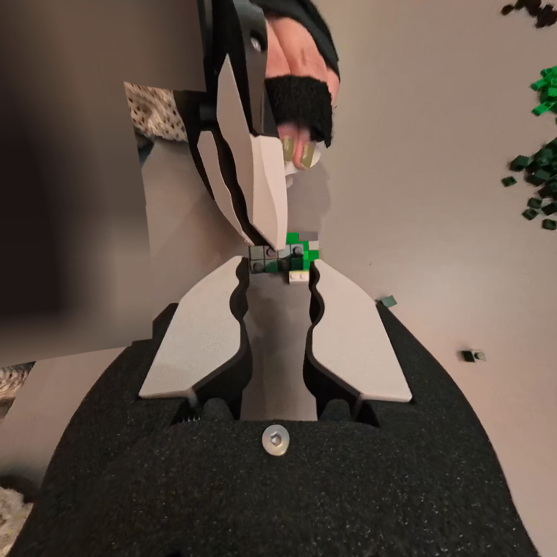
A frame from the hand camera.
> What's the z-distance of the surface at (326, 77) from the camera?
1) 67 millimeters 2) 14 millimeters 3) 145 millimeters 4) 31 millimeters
3) 145 millimeters
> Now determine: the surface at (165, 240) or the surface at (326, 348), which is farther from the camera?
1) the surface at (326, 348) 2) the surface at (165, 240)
2) the surface at (165, 240)
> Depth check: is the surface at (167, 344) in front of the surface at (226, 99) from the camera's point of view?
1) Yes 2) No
1) Yes
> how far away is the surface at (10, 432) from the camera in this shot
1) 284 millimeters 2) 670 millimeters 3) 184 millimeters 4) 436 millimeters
3) 184 millimeters
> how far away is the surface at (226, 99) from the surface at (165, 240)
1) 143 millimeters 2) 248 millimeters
1) 143 millimeters
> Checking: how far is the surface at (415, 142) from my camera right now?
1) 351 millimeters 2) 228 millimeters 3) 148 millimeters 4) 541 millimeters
2) 228 millimeters
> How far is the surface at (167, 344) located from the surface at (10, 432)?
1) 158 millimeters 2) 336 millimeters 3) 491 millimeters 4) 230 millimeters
4) 230 millimeters
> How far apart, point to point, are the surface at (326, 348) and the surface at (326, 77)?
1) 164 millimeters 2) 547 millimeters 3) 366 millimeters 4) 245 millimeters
1) 164 millimeters
